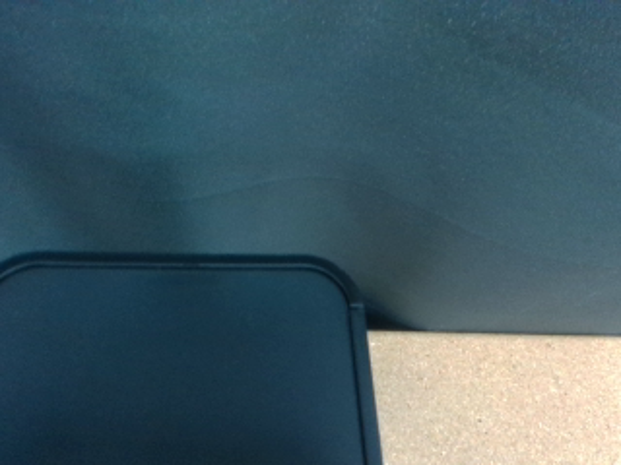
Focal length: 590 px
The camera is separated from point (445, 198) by 0.34 m.
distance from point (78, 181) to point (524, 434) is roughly 0.40 m
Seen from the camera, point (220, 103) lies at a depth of 0.28 m.
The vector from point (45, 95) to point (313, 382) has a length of 0.18 m.
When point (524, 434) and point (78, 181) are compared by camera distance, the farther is point (524, 434).
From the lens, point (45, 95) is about 0.27 m away.
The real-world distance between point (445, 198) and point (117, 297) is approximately 0.21 m.
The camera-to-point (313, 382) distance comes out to 0.18 m.
